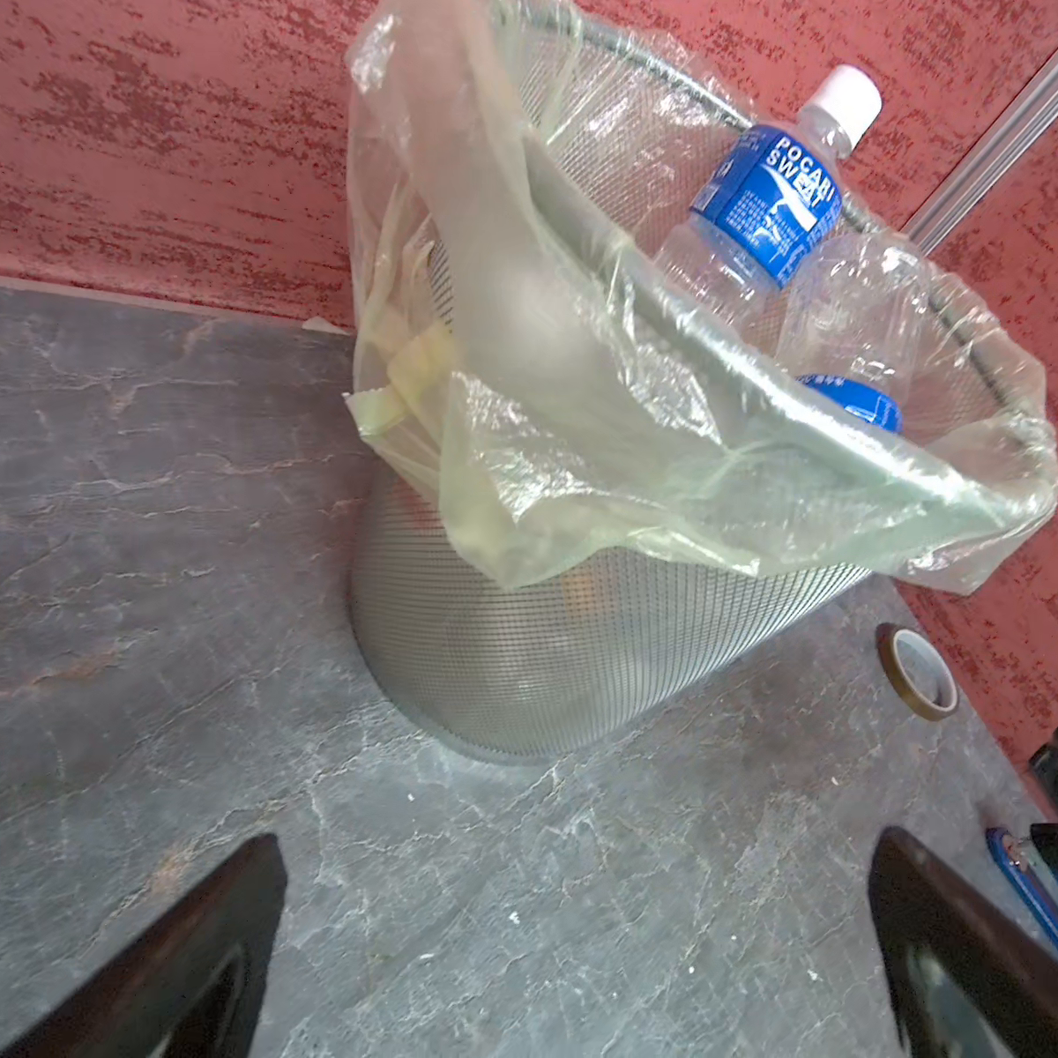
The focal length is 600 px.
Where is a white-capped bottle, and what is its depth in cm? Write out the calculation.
Pixel: (768, 207)
Opposite edges: (732, 149), (832, 226)
Apparent span = sqrt((832 - 732)^2 + (226 - 149)^2) = 126 px
Real span ≈ 6.0 cm
Distance from the camera = focal length * real span / apparent span = 600 * 6.0 / 126 = 28.6 cm
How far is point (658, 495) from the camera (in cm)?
16.1
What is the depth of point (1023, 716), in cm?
66.3
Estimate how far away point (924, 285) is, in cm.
30.7
